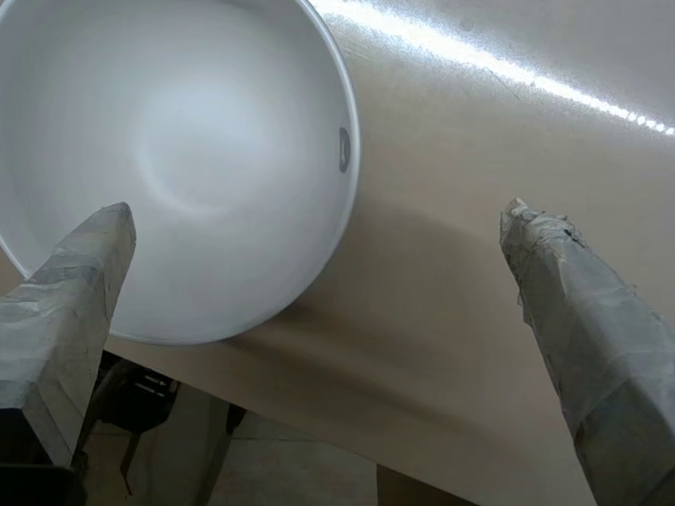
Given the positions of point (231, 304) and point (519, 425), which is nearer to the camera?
point (231, 304)

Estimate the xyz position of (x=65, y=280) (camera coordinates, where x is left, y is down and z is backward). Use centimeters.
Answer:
(5.3, 0.5, -9.4)

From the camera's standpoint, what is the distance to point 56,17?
0.146m

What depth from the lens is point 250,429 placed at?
1.205m

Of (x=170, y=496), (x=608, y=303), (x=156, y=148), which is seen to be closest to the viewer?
(x=608, y=303)

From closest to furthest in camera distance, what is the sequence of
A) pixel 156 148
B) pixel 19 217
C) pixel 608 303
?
pixel 608 303, pixel 19 217, pixel 156 148

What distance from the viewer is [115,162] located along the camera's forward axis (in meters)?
0.184

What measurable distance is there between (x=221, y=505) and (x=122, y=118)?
1.280 meters

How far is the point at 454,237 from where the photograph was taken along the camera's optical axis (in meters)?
0.211

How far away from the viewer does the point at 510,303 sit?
0.711ft

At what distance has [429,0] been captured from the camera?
0.191 m

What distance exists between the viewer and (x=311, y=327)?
22.0 centimetres

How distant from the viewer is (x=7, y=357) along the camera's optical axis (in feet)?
0.250

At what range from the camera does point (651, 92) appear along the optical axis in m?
0.198

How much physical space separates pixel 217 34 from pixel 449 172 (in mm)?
101

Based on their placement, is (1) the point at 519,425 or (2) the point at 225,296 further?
(1) the point at 519,425

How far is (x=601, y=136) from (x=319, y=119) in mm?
110

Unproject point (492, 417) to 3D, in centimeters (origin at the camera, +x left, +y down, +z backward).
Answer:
(-6.5, 7.1, -22.8)

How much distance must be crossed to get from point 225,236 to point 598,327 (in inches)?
5.16

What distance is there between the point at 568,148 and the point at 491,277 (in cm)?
5.7

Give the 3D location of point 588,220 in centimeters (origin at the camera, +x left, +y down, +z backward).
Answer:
(-9.6, -1.3, -20.9)

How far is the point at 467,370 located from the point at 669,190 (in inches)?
4.05

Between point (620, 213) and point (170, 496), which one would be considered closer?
point (620, 213)
